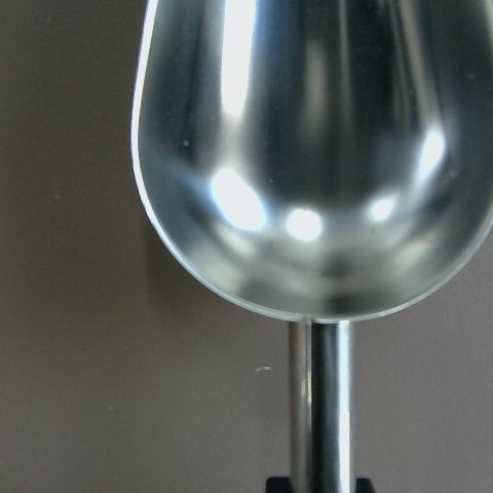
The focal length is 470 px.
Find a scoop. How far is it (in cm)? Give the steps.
Pixel: (323, 141)
Opposite edges: (167, 246), (478, 246)
Apparent size = 478 - 167 = 311 px
Actual size ≈ 8.6 cm
Depth = focal length × actual size / apparent size = 470 × 8.6 / 311 = 13.0 cm
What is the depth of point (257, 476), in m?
0.186
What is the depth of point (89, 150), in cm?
16.6
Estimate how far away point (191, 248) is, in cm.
13.1
